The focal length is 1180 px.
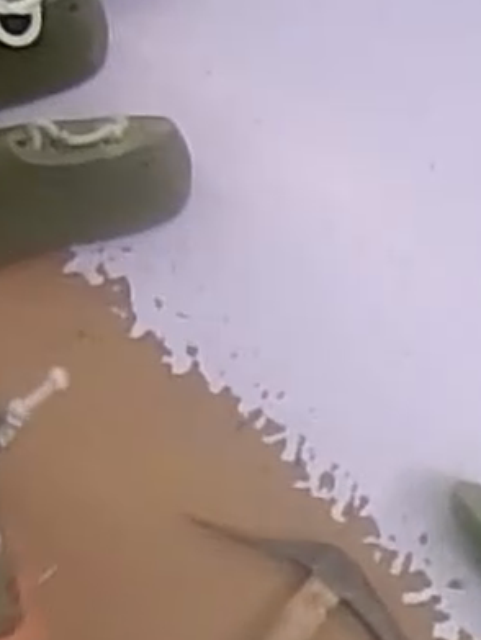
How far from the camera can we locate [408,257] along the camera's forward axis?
2.337 ft

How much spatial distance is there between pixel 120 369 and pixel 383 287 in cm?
16.4

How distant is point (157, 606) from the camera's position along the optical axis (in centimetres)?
63.3

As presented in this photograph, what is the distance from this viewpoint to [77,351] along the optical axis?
681 mm

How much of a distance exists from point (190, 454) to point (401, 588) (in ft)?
0.46

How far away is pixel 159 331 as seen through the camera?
0.68 meters

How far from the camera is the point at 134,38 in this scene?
0.73 m

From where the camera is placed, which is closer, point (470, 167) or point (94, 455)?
point (94, 455)

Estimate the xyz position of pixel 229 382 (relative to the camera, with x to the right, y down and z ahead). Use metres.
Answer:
(-0.006, 0.036, 0.681)

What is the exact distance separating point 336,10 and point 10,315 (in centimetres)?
28.0

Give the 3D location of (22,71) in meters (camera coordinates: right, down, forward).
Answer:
(-0.125, -0.143, 0.680)

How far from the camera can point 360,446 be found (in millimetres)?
674

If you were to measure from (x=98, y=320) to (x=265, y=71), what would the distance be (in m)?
0.19

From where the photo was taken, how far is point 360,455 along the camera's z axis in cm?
67.2

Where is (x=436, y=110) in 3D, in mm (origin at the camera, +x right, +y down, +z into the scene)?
(122, -131, 738)

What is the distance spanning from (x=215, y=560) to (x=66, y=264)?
0.19m

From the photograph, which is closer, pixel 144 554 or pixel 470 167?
pixel 144 554

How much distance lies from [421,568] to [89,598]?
185 millimetres

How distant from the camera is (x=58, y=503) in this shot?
0.65m

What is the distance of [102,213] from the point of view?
66.7 centimetres
